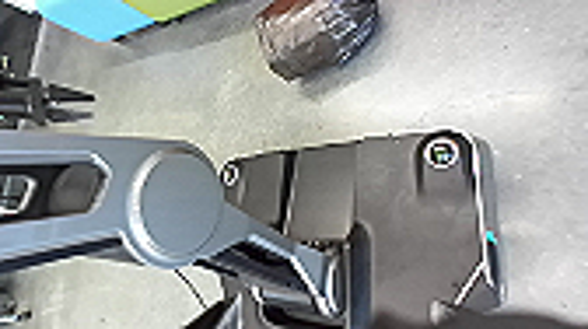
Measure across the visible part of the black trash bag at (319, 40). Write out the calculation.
True size ≈ 31.1 cm
Edge pixels: (260, 40), (365, 40)
Size in pixels = 365 − 260 = 105 px
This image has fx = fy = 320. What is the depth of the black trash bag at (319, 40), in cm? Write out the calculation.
Depth = focal length × true size ÷ size in pixels = 320 × 31.1 ÷ 105 = 94.8 cm
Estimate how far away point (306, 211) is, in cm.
74.8
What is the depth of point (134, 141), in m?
0.272
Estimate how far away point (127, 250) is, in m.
0.264
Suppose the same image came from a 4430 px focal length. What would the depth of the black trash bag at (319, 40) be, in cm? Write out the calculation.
Depth = focal length × true size ÷ size in pixels = 4430 × 31.1 ÷ 105 = 1312.1 cm
